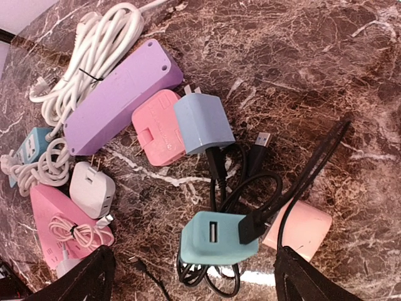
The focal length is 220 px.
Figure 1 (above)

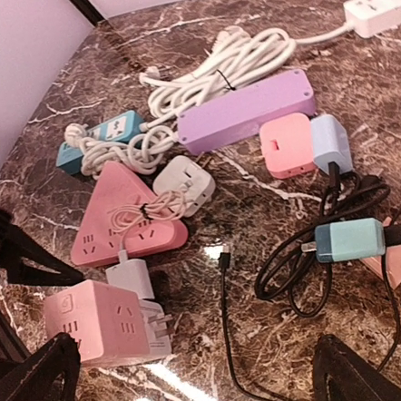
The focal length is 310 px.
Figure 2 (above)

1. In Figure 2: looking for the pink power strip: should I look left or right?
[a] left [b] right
[a] left
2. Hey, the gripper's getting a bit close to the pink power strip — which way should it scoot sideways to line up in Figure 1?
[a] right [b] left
[b] left
